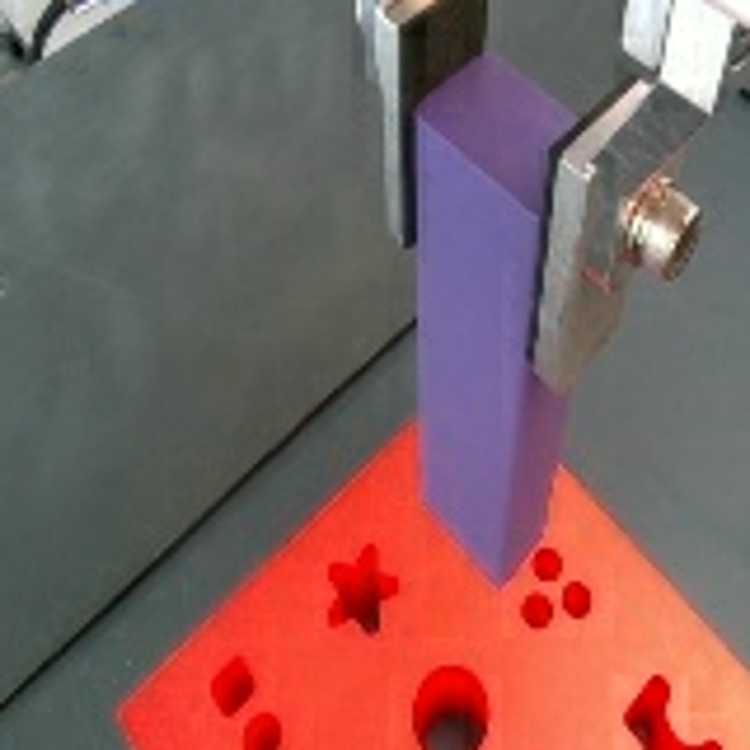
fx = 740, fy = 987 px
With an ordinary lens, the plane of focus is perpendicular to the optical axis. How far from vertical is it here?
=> 50 degrees.
